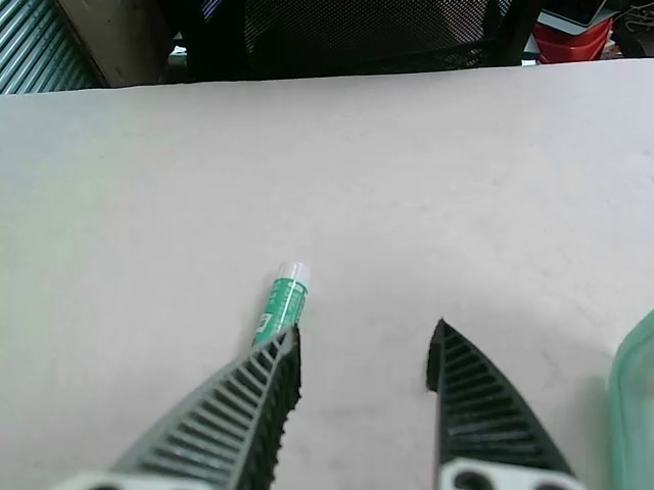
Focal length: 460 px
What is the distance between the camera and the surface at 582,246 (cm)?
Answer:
I'd say 27.6 cm.
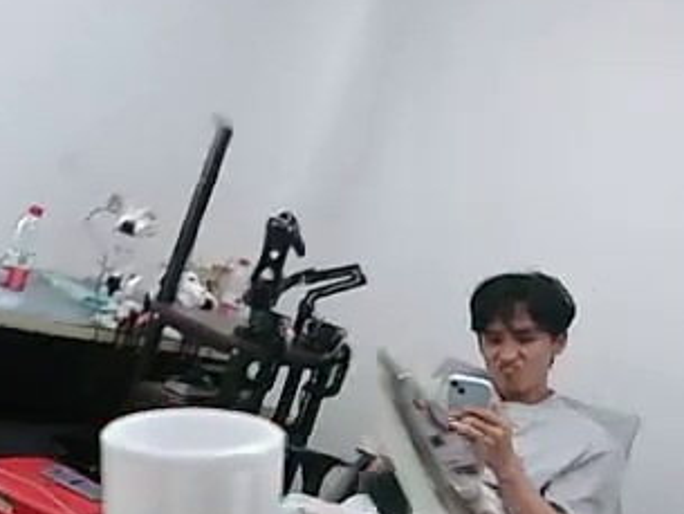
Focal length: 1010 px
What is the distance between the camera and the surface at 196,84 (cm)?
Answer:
I'd say 298.4 cm.
